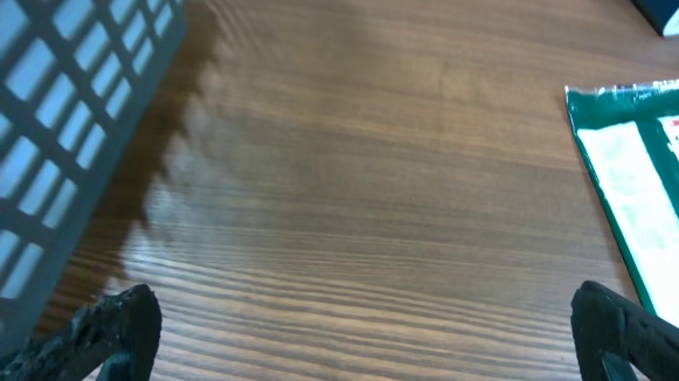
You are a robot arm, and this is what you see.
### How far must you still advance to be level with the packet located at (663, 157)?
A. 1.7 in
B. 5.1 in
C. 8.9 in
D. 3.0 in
C. 8.9 in

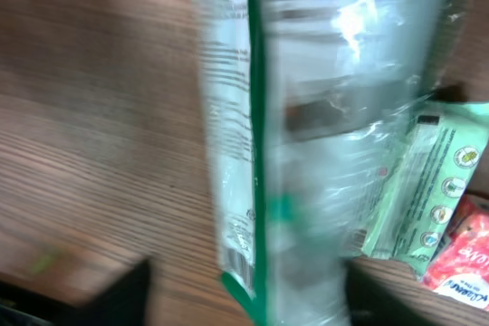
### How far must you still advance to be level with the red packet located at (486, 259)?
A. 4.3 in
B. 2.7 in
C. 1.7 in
B. 2.7 in

